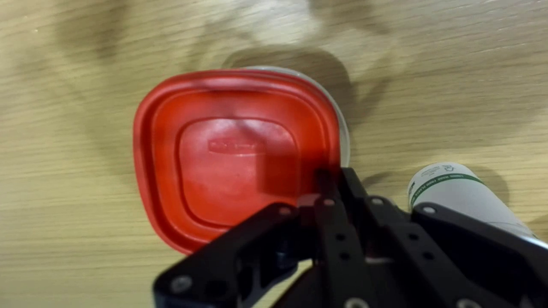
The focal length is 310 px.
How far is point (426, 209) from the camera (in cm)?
12.0
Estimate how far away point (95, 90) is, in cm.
29.9
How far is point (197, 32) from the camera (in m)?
0.259
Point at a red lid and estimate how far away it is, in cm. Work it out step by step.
Location: (236, 126)
Edges: (138, 184), (327, 97)
Size in pixels = sqrt((327 - 138)^2 + (184 - 97)^2) = 208 px
Actual size: about 11.7 cm
Depth = focal length * actual size / size in pixels = 310 * 11.7 / 208 = 17.4 cm
